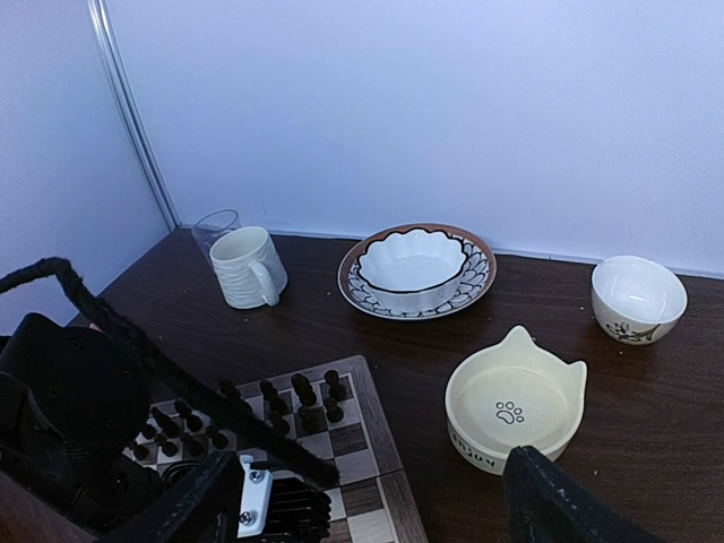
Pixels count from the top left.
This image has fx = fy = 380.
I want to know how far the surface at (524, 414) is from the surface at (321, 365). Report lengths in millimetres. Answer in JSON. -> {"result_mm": 213}
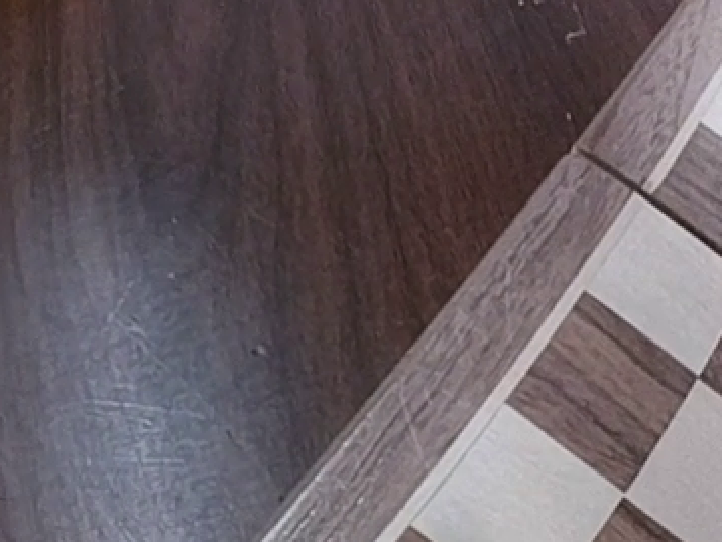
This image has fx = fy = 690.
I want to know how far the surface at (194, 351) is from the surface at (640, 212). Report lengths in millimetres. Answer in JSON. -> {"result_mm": 109}
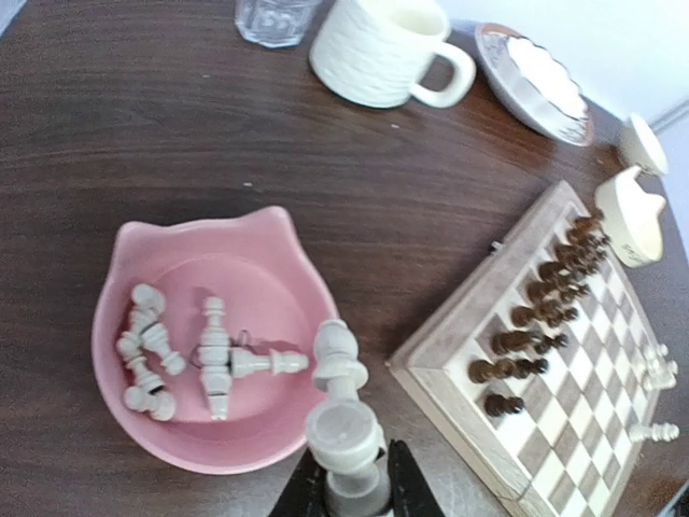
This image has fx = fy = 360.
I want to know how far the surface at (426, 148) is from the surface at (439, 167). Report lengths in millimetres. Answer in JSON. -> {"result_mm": 21}
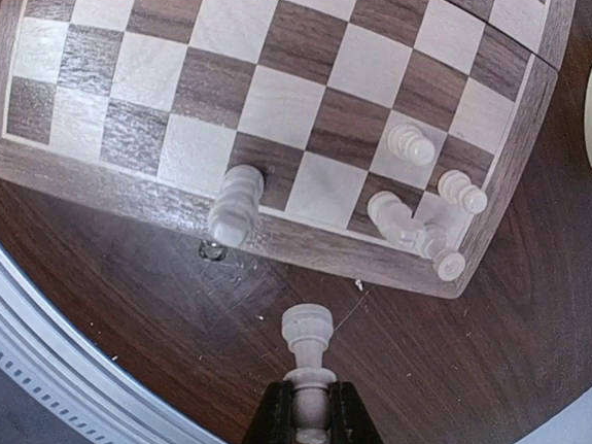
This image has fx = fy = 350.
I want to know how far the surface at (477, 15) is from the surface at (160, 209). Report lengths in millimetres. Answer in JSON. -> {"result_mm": 175}
